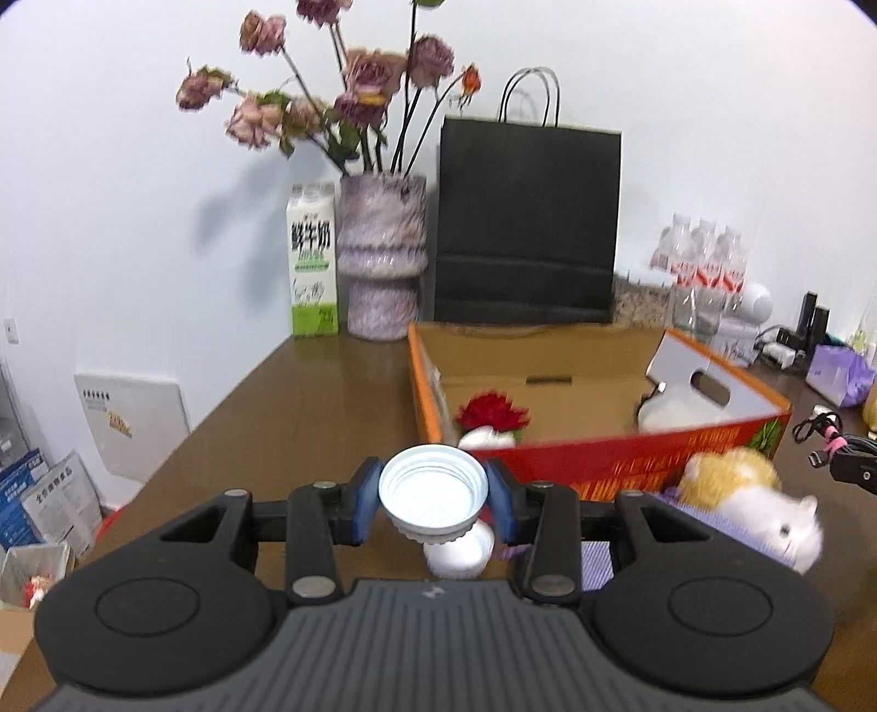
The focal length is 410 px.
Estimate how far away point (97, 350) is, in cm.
77.4
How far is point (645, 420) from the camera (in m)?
0.32
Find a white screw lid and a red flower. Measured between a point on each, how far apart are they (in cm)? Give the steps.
White screw lid: at (433, 482), depth: about 13.2 cm
Red flower: at (494, 414), depth: about 34.3 cm
Gap in the image plane: about 5.0 cm
Depth gap = 34.3 - 13.2 = 21.1 cm
Distance = sqrt(gap in the image plane^2 + depth gap^2) = sqrt(5.0^2 + 21.1^2) = 21.7 cm
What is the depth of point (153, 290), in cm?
70.7
